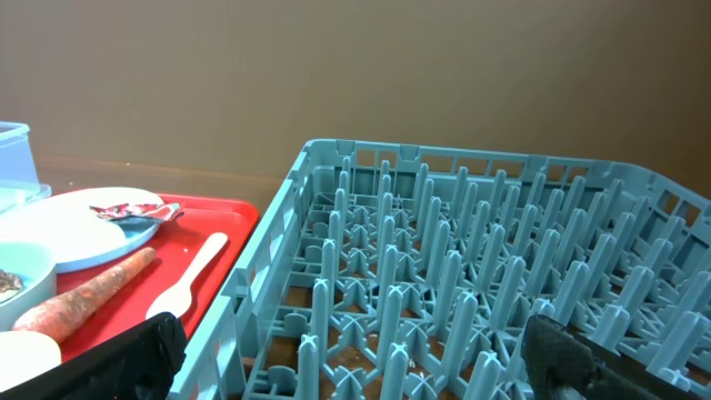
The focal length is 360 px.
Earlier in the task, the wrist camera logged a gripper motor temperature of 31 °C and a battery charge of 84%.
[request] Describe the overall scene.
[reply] A pale blue rack with rows of upright pegs stands empty on a brown surface in front of a plain brownish wall. To its left is a red tray with a white spoon, a long orange-brown item that looks like a carrot, and some dishes. Two dark gripper fingers show at the bottom of the view.
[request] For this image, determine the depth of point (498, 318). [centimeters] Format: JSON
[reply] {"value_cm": 32.9}
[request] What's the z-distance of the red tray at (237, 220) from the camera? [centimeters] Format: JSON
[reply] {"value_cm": 49.6}
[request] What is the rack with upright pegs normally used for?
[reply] It is used to hold dishes upright while they are washed or dried.
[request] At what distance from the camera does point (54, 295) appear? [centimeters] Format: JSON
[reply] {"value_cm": 32.8}
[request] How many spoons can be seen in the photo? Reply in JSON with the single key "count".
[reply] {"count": 1}
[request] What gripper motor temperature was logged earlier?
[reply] 31 °C
